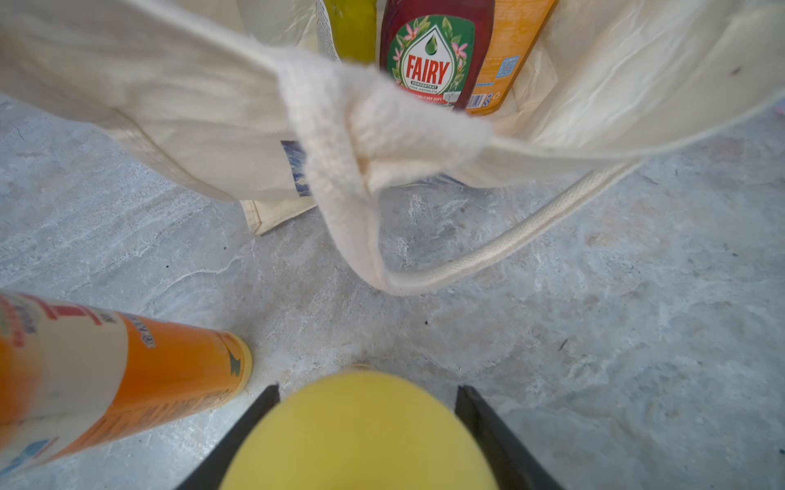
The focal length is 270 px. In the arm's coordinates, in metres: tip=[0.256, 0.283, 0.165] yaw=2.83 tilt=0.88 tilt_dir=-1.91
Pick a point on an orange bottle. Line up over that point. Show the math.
Orange bottle: at (102, 373)
Going straight down, the gripper lands at: (370, 386)
Error right in the picture ≈ -0.100 m
Error up in the picture ≈ 0.008 m
Picture right, in the arm's axes = (cos(yaw), sin(yaw)) = (cos(2.83), sin(2.83)) = (-0.952, 0.307)
Picture up, in the arm's axes = (-sin(yaw), cos(yaw)) = (-0.307, -0.952)
Move = error right × picture right + error up × picture up = -0.100 × (-0.952, 0.307) + 0.008 × (-0.307, -0.952) = (0.093, -0.038) m
Target = tip + move = (0.256, 0.283) + (0.093, -0.038) = (0.349, 0.245) m
Distance to move = √(0.093² + (-0.038)²) = 0.100 m
Lined up to begin with (within 0.02 m)? 0.100 ≥ 0.02, so no
